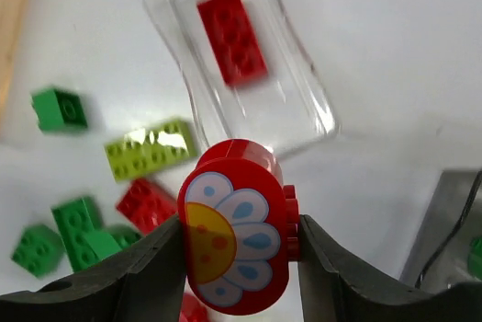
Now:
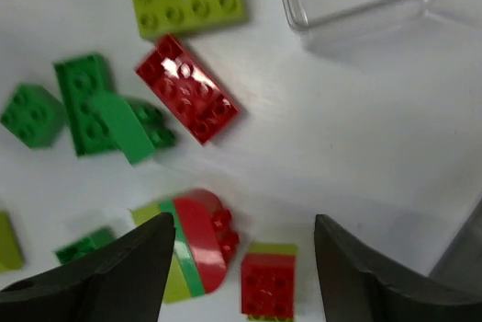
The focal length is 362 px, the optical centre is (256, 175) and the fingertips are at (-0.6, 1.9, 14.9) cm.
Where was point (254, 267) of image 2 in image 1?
out of view
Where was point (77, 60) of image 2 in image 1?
[69, 203]
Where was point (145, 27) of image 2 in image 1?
[118, 175]
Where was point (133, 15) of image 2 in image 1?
[109, 163]
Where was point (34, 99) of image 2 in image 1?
[38, 239]
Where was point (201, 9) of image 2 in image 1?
[158, 158]
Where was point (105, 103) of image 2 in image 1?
[93, 239]
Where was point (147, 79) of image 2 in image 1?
[125, 213]
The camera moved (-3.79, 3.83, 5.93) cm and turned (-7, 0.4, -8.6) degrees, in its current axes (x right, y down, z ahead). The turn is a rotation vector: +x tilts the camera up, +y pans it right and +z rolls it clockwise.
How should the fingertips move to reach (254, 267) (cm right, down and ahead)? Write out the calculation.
In image 1: out of view, so can't triangulate
Depth ≈ 20.5 cm
Right of the camera = (x - centre x) * depth / focal length = (254 - 256) * 20.5 / 362 = -0.1 cm
Down from the camera = (y - centre y) * depth / focal length = (267 - 175) * 20.5 / 362 = 5.2 cm
Offset = (right, down, depth) - fingertips = (-0.1, 5.2, 20.5) - (-0.6, 1.9, 14.9) = (0.5, 3.3, 5.6) cm
Would the fingertips close on that exact spot? no
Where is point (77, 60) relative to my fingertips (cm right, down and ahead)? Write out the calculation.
In image 1: (69, 203)
Lens distortion: small
Without the rotation = (69, 203) rotated by (7, -0.4, 8.6) degrees = (66, 130)
Disparity in y = 130 - 60 = 70 px
Pixels from centre = 130 - 175 = -45 px
Depth = (focal length * move down - pixels from centre * move ahead) / disparity = (362 * 3.83 - (-45) * 5.93) / 70 = (1386.46 - (-266.85)) / 70 = 1653.31 / 70 = 23.6 cm
Right of the camera ≈ -11.8 cm
Down from the camera ≈ -7.7 cm
Offset = (right, down, depth) - fingertips = (-11.8, -7.7, 23.6) - (-0.6, 1.9, 14.9) = (-11.2, -9.6, 8.7) cm
Would the fingertips close on that exact spot? no
